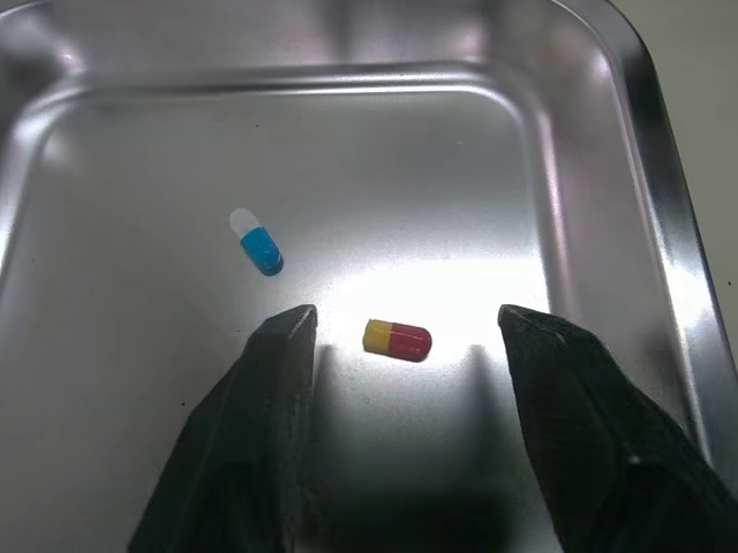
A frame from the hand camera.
How far away does the point at (439, 451) sit from the point where this was shot? 4.3 inches
Find the distance between the point at (25, 166) and the camera. 5.5 inches
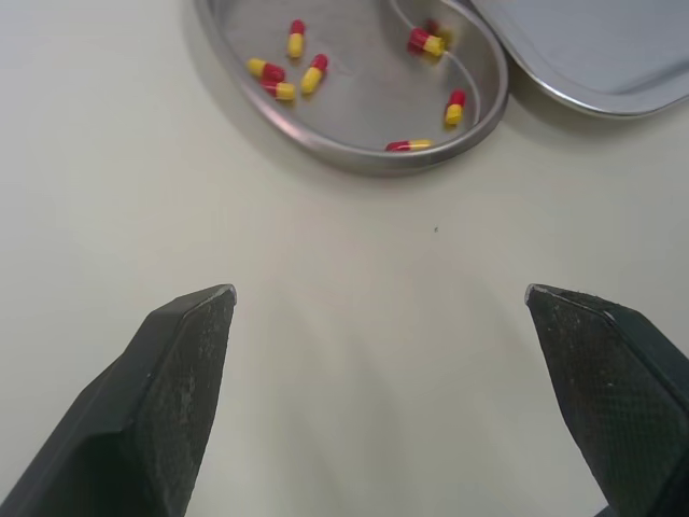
How far away does the point at (416, 43) sit from the point where this was shot? 8.7 inches
Find the distance between the point at (319, 131) and the camera. 7.9 inches
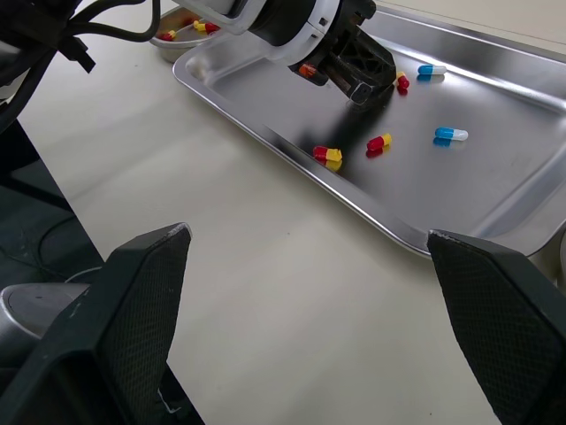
How far away does the point at (501, 247) sit from the point where this was shot? 3.1 inches
Find the distance between the point at (180, 377) and the camera. 6.2 inches
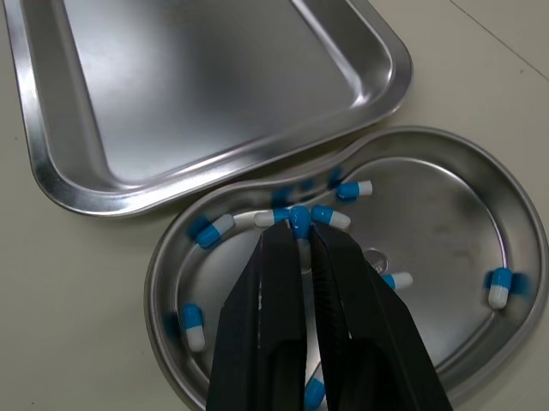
How far away does the point at (389, 86) sit from the point where this was shot? 7.2 inches
Find the distance between the point at (119, 142) and the camera. 7.7 inches
